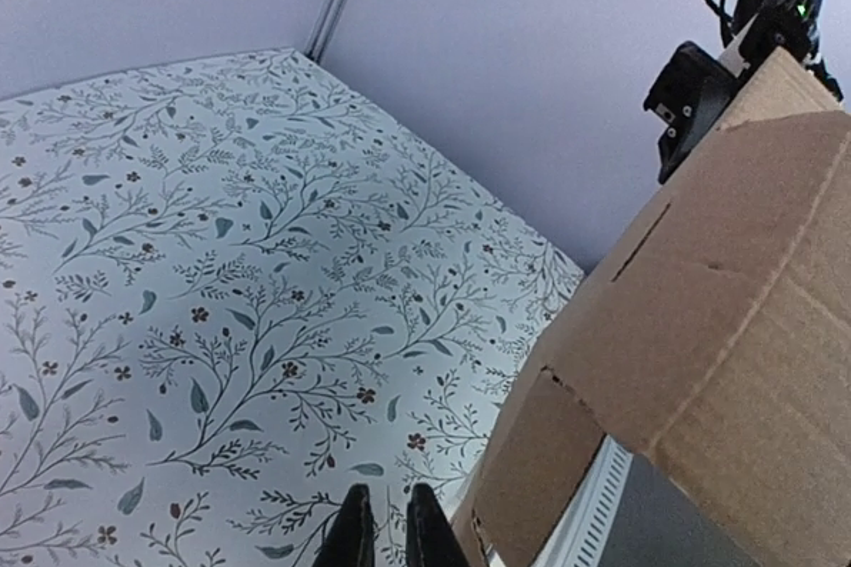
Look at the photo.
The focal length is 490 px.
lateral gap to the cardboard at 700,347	2.3 in right
